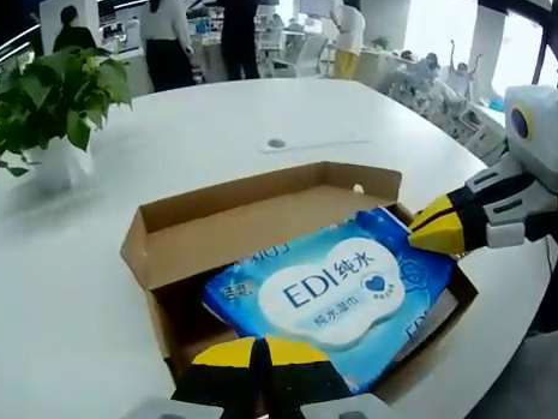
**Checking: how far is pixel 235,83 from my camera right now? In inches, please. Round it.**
Roughly 37 in.

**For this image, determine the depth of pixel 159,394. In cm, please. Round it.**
Maybe 18 cm.

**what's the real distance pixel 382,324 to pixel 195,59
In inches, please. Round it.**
Estimated: 125 in.

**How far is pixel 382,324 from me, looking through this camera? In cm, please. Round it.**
Maybe 13 cm.

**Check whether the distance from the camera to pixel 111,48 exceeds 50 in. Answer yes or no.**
Yes

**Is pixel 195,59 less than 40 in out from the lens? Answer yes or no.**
No

